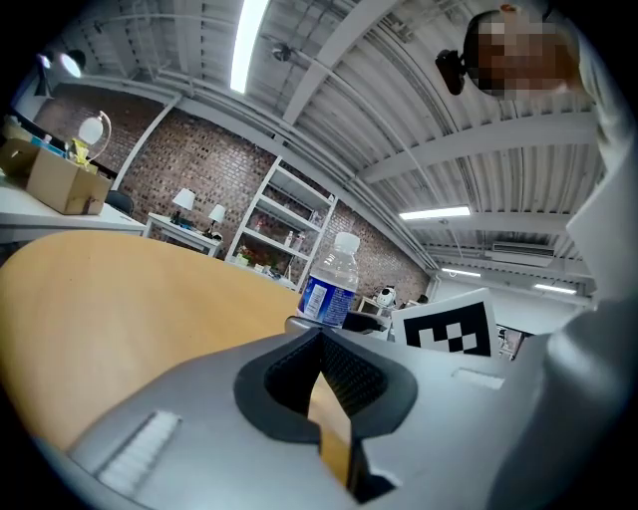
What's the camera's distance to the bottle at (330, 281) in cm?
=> 17
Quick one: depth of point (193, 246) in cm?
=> 129
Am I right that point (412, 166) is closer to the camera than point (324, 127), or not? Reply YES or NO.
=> YES
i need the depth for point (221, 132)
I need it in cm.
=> 176
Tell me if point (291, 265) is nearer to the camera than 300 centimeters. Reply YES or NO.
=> YES
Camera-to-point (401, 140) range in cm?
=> 135
